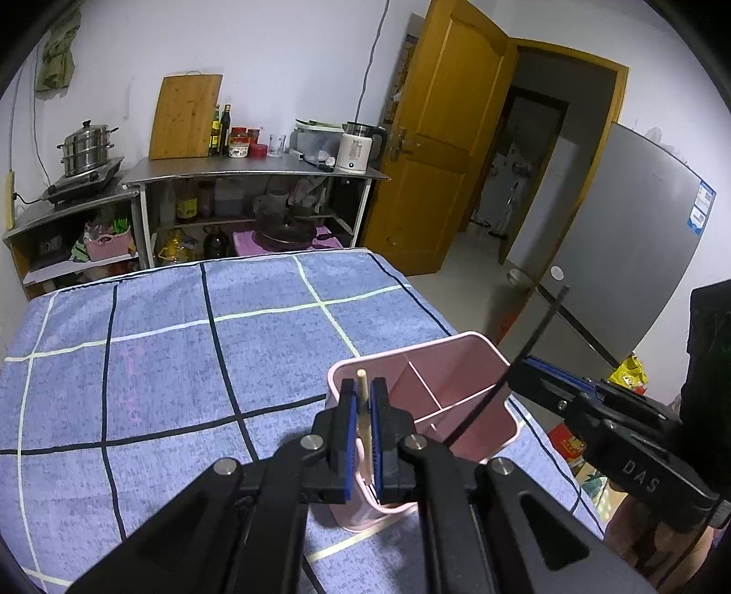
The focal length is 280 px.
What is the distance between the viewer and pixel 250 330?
30.7cm

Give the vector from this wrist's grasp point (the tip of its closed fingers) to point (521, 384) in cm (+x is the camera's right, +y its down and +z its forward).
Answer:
(9.7, 0.8, 1.6)

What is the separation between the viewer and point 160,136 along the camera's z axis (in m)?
0.761

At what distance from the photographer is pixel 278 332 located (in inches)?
12.47

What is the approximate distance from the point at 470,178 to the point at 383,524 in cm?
163.3

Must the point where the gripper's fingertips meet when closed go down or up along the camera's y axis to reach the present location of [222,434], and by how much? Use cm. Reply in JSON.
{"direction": "down", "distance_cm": 7.0}

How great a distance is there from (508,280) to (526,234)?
1.621 ft

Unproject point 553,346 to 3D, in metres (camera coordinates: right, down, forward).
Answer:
(0.678, 0.118, 0.823)

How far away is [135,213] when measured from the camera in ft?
2.158

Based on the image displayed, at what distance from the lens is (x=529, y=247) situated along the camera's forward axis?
2.194 metres

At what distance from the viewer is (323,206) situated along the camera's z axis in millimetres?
1335

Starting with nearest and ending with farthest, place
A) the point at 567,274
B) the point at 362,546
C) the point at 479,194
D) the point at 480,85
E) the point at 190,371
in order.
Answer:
the point at 362,546
the point at 190,371
the point at 567,274
the point at 480,85
the point at 479,194

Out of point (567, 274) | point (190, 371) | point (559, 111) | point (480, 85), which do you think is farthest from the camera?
point (559, 111)

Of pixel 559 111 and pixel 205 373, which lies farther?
pixel 559 111

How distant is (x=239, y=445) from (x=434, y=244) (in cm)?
160.0

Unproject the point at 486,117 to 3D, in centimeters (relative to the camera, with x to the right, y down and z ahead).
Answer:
(68.3, -106.8, 114.3)

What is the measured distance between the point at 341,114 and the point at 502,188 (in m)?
2.394

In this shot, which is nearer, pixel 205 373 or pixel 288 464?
pixel 288 464

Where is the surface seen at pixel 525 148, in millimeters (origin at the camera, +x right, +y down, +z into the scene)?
(1714, -1722, 2201)

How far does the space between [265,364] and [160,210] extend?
1.072m

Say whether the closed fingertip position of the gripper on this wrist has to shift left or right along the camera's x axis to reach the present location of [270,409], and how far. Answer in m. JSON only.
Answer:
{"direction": "left", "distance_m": 0.084}

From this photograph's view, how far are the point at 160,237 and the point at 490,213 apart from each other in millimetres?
3158

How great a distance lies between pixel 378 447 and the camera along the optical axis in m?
0.081

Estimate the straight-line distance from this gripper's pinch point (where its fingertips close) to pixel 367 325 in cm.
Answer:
23.3

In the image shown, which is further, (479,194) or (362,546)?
(479,194)

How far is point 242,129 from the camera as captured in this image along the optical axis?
94.7 cm

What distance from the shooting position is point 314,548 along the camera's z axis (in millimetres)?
154
